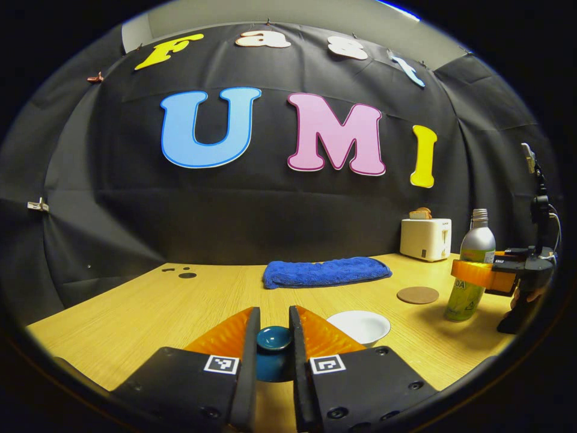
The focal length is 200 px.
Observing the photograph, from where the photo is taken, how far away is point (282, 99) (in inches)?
21.14

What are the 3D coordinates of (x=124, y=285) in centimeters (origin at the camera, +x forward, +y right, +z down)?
(32.3, -41.2, 19.9)

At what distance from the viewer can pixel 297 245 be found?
2.098 ft

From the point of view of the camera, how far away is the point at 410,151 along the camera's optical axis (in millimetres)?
622

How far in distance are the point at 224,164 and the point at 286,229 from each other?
30.5 cm

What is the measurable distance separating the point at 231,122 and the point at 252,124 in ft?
0.211

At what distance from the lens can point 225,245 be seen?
598 mm

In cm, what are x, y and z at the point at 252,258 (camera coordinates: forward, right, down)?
(62.6, -12.0, 16.3)

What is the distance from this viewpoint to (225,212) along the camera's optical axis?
57.2cm

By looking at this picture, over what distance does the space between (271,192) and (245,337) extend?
0.523 metres

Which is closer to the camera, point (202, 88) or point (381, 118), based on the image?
point (202, 88)

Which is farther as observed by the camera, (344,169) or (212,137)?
(344,169)

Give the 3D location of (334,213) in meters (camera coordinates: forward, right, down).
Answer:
(0.639, 0.156, -0.011)

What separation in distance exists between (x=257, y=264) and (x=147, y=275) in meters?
0.372

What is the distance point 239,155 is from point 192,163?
0.478 ft

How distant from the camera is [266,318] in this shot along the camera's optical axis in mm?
286

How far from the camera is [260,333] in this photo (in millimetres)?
105

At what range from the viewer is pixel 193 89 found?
18.16 inches

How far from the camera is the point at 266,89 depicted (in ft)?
1.710

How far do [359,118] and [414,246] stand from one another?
0.565 meters

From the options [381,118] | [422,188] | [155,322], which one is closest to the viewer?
[155,322]

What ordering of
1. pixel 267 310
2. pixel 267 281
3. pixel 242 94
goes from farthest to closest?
pixel 242 94 > pixel 267 281 > pixel 267 310

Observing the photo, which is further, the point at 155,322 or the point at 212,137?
the point at 212,137
